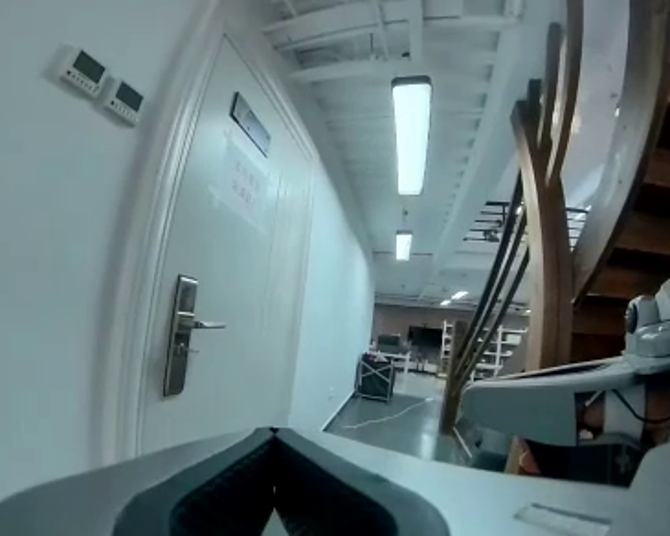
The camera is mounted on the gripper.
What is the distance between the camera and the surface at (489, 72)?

142.8 centimeters

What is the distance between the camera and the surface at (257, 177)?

102.6 centimeters

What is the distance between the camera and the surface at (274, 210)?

117.0 centimeters

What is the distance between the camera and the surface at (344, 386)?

314.3 centimeters

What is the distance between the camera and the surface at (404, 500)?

5.8 centimeters

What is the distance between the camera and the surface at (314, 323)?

185.7 centimeters

